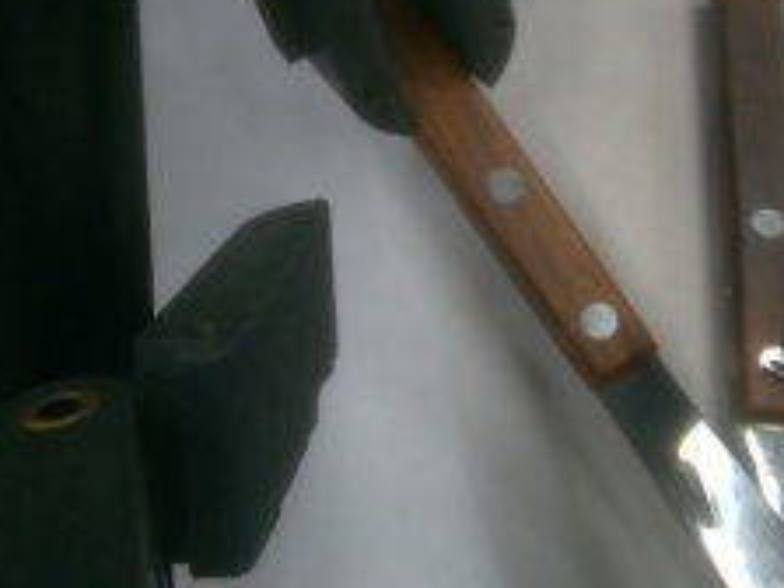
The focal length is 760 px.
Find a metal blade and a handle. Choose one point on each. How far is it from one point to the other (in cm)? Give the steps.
Metal blade: pixel (733, 523), depth ~ 11.6 cm
Handle: pixel (484, 169), depth ~ 13.4 cm
Gap across the image ~ 6.7 cm
Depth gap = 13.4 - 11.6 = 1.8 cm
Straight-line distance = sqrt(gap across the image**2 + depth gap**2) = sqrt(6.7**2 + 1.8**2) = 6.9 cm
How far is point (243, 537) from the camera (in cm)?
6.8
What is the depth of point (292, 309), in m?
0.080
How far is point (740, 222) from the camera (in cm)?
14.6
